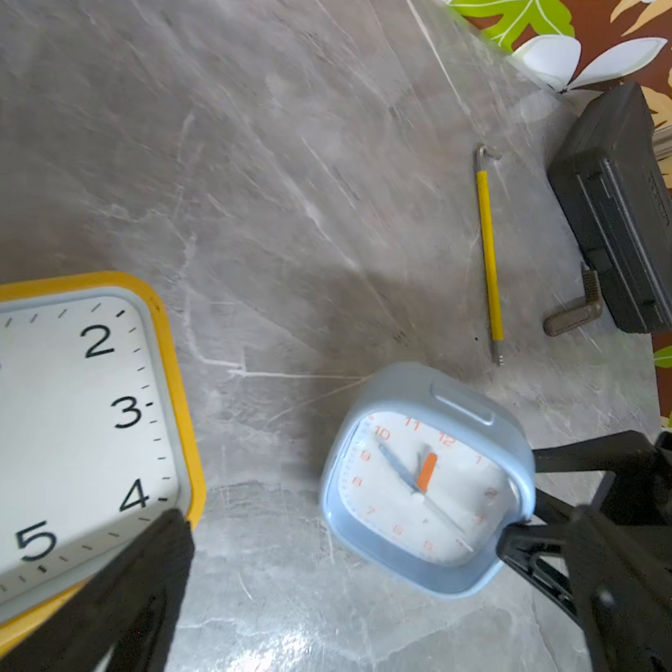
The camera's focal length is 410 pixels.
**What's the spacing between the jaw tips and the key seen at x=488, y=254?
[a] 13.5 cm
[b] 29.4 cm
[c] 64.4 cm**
b

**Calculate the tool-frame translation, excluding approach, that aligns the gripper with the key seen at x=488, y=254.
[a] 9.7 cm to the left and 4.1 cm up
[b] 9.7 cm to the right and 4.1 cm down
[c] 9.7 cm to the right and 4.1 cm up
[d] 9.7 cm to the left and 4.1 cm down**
b

